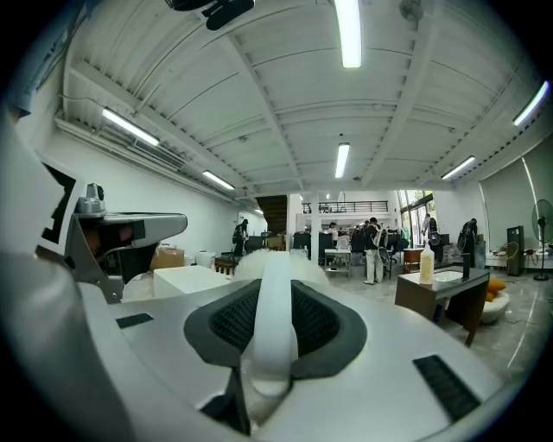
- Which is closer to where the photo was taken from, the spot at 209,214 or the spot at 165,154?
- The spot at 165,154.
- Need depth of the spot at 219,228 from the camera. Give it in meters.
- Around 4.96m.
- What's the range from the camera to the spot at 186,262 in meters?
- Around 2.97m.
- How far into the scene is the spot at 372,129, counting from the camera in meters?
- Around 1.69m.
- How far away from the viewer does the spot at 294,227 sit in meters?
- Around 4.94m.
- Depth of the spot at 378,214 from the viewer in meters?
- Around 5.66m.
